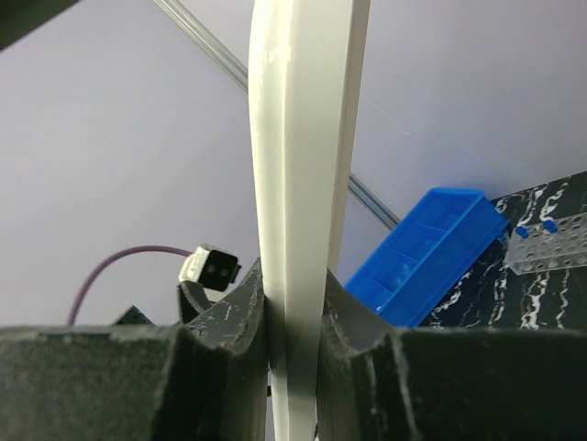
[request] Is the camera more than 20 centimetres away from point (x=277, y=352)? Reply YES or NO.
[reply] NO
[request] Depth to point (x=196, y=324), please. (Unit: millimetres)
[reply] 82 millimetres
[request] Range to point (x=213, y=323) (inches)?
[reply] 3.3 inches
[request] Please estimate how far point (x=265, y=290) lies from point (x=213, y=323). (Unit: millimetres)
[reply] 23 millimetres
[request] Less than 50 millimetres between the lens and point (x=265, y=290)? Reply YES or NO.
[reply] NO
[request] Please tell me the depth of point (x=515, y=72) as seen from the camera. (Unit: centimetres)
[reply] 56.5 centimetres
